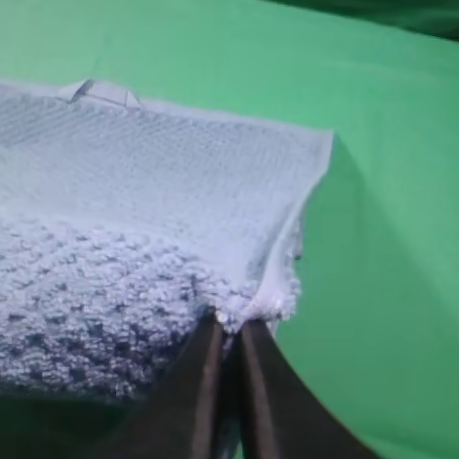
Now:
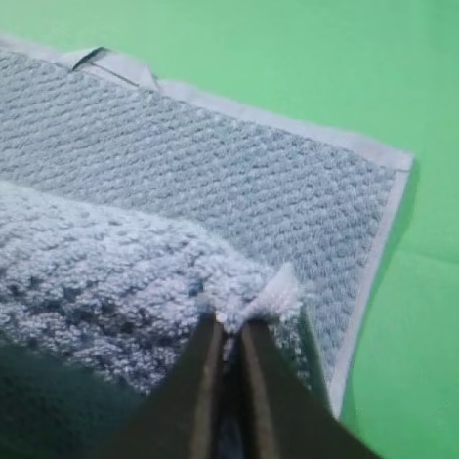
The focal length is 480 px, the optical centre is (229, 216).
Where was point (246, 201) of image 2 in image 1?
hidden
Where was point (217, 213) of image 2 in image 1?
hidden
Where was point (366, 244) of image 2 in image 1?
hidden
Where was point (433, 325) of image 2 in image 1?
out of view
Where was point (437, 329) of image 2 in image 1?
out of view
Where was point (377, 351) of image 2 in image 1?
out of view
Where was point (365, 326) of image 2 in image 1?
out of view
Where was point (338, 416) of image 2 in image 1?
on the gripper
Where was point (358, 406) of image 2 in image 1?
out of view
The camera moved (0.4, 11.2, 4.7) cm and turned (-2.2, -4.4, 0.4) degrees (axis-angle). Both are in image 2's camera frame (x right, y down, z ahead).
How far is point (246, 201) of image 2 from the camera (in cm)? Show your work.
Same point in image 1: hidden, so can't triangulate
Depth: about 27.7 cm
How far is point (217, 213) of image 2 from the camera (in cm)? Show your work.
Same point in image 1: hidden, so can't triangulate
Depth: about 27.2 cm
